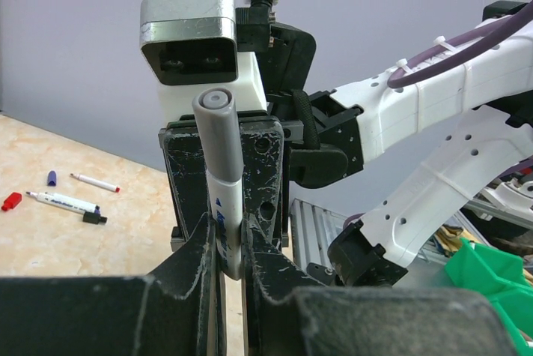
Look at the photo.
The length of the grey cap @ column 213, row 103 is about 30 millimeters.
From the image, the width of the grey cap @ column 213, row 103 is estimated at 12 millimeters.
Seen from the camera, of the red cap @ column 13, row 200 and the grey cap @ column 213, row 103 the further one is the red cap.
